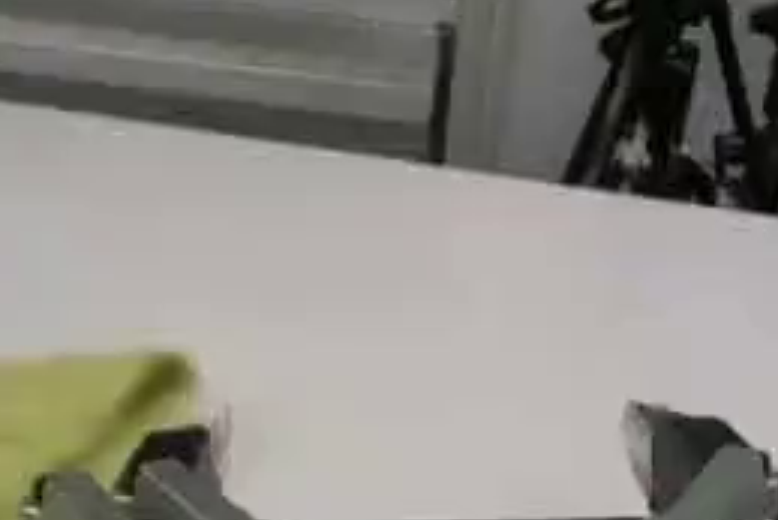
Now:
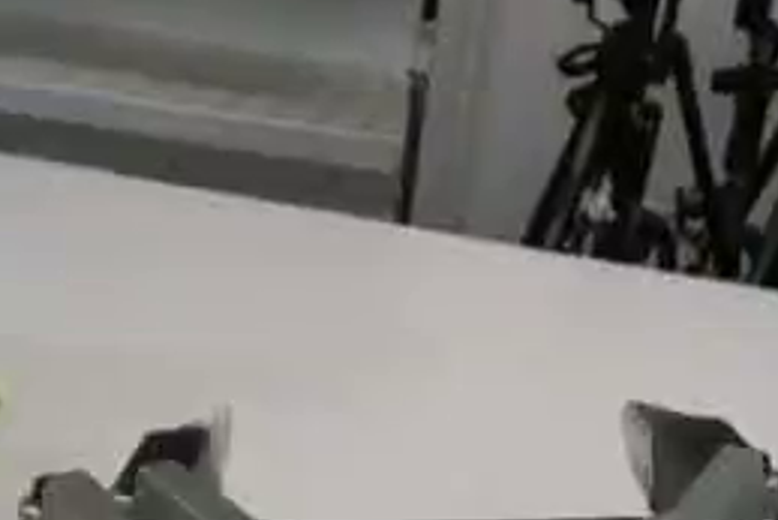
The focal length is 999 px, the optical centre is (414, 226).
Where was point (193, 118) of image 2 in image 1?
[220, 75]
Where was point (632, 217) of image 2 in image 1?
[668, 164]
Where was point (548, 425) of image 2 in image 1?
[597, 364]
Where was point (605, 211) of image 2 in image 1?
[641, 158]
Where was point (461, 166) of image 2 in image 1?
[492, 117]
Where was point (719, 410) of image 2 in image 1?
[776, 347]
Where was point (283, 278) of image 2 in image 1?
[317, 223]
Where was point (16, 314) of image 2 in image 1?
[43, 263]
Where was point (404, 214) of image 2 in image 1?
[436, 166]
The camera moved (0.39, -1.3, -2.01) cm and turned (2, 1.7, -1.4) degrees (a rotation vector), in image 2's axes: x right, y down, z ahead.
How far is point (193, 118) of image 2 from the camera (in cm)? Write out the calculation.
Match in image 1: (220, 75)
Lens distortion: small
Corrected for the turn = (220, 75) rotated by (-2, -1.7, 1.4) degrees = (193, 105)
Parallax in y = 105 − 118 = -13 px
Pixels from centre = 105 − 226 = -121 px
Depth = (focal length × move down − pixels from centre × move ahead) ÷ parallax = (999 × (-1.3) − (-121) × (-2.01)) ÷ (-13) = (-1298.7 − 243.21) ÷ (-13) = -1541.91 ÷ (-13) = 118.6 cm
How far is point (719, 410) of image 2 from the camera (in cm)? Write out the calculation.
Match in image 1: (776, 347)
Lens distortion: small
Corrected for the turn = (776, 347) rotated by (-2, -1.7, 1.4) degrees = (741, 390)
Parallax in x = 741 − 719 = 22 px
Pixels from centre = 741 − 414 = 327 px
Depth = (focal length × move right − pixels from centre × move ahead) ÷ parallax = (999 × 0.39 − 327 × (-2.01)) ÷ 22 = (389.61 − (-657.27)) ÷ 22 = 1046.88 ÷ 22 = 47.6 cm
